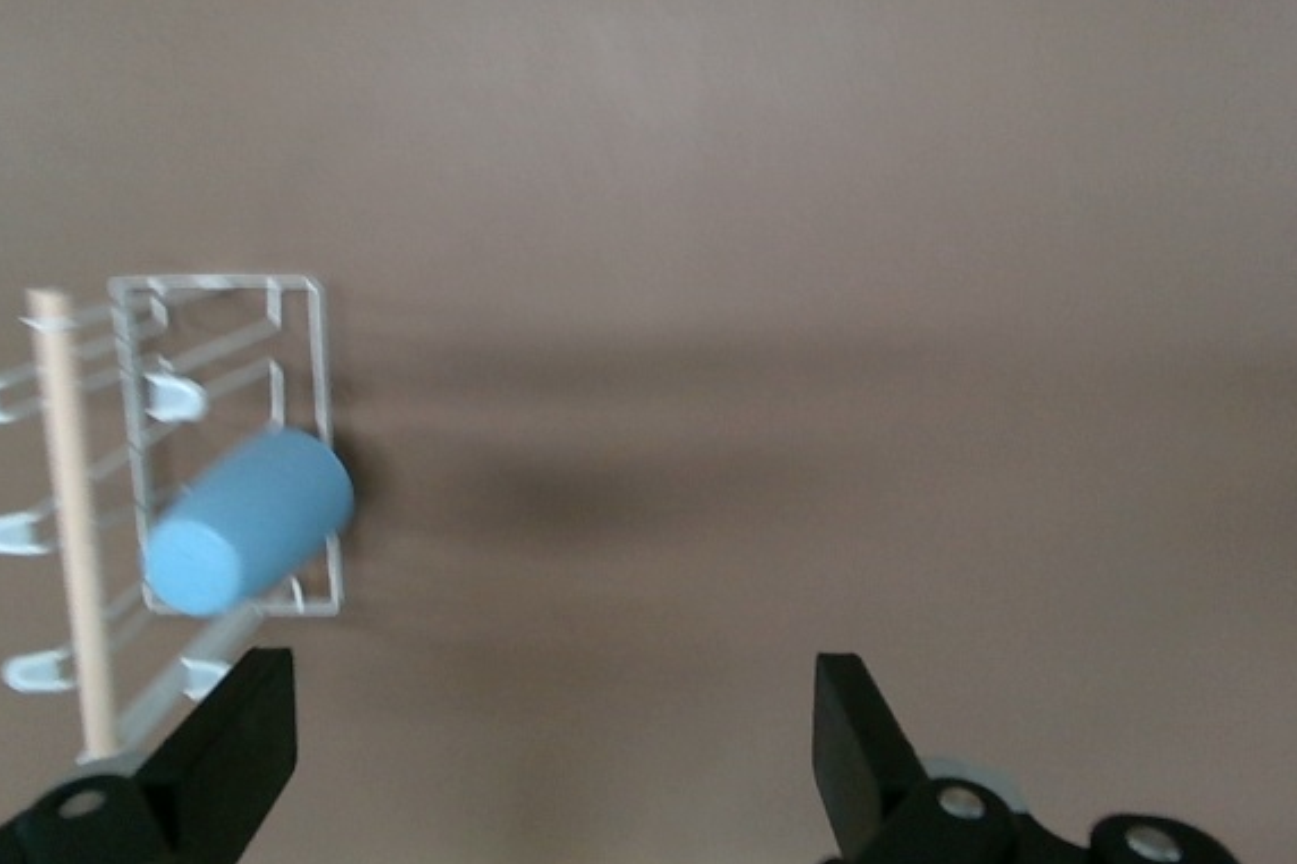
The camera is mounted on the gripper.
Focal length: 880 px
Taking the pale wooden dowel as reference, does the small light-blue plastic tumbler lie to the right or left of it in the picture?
Right

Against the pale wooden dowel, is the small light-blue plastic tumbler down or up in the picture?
Down

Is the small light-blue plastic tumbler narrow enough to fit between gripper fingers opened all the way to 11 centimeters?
Yes

